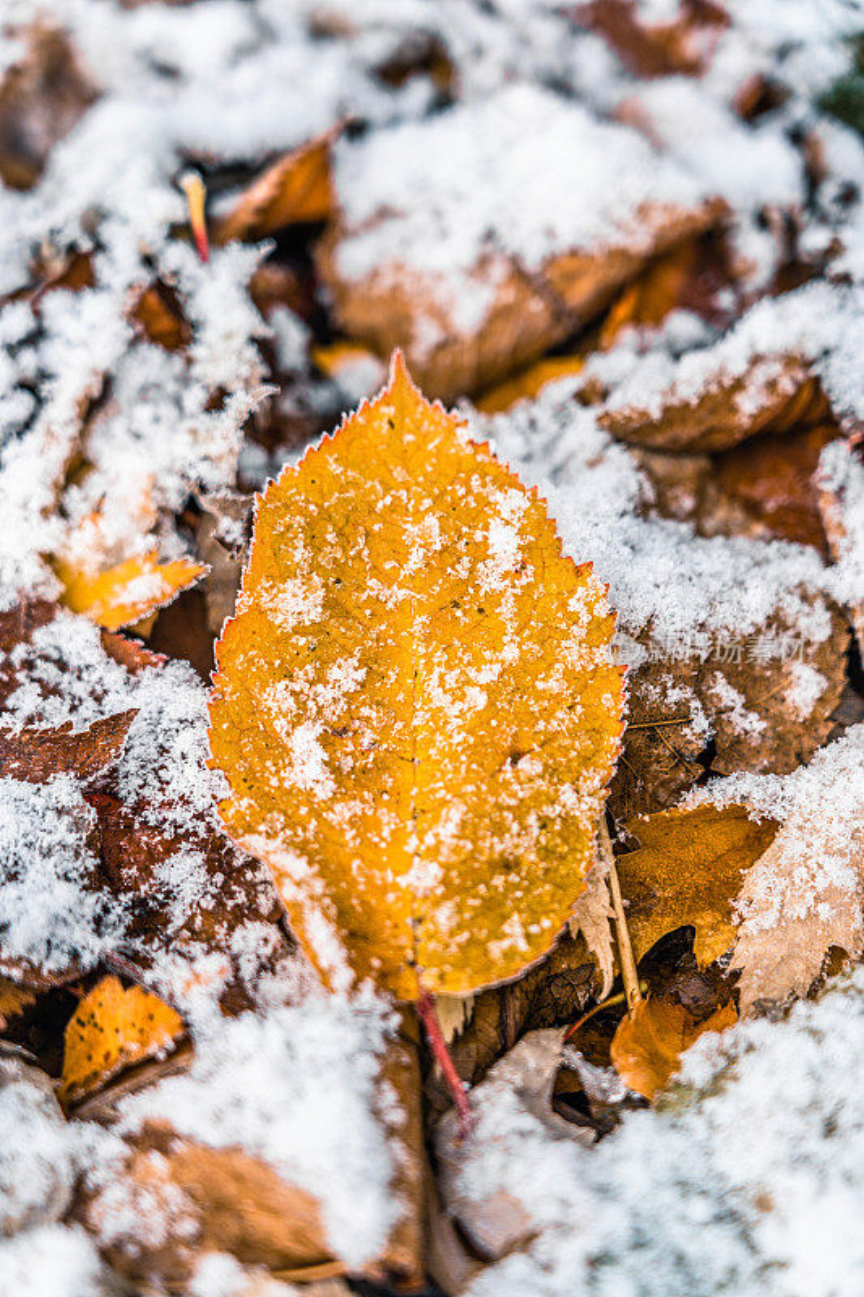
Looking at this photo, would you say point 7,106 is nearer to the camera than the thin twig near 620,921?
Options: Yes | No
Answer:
No
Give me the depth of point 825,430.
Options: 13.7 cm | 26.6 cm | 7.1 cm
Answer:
13.7 cm
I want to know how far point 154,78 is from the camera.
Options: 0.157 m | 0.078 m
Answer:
0.157 m
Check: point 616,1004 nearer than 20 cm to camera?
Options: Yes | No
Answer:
Yes
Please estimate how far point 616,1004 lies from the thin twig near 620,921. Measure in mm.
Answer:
9 mm
